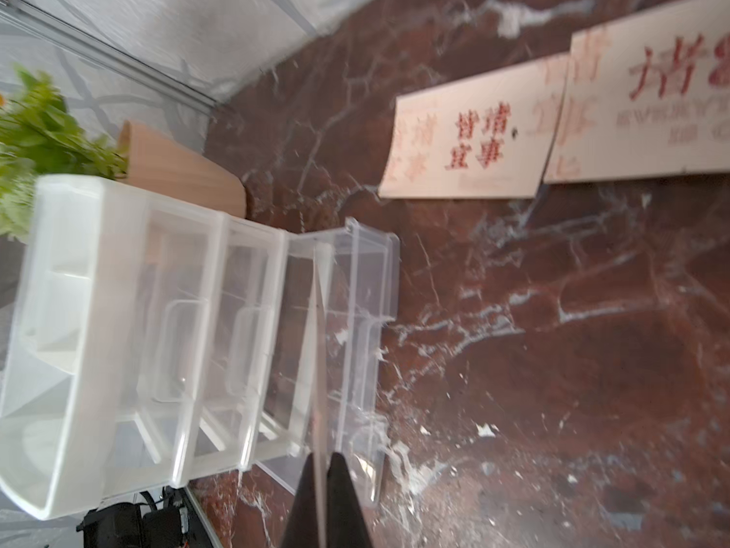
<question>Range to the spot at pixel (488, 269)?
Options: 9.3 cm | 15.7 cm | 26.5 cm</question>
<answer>26.5 cm</answer>
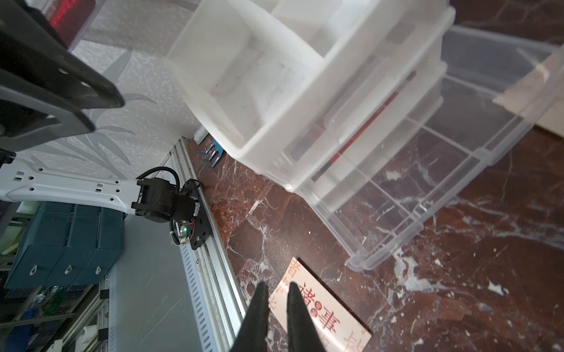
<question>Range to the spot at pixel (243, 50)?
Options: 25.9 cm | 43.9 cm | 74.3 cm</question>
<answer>25.9 cm</answer>
